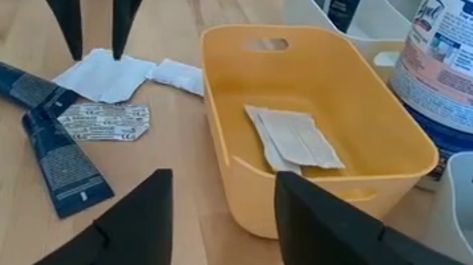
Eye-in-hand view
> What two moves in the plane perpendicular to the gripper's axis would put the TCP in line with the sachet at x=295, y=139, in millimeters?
It's 86 millimeters to the right and 103 millimeters down in the gripper's frame.
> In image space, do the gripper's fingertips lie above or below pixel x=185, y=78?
The gripper's fingertips appear below pixel x=185, y=78 in the frame.
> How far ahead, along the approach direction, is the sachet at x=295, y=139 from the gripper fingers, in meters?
It's 0.265 meters.
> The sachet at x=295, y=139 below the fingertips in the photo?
No.
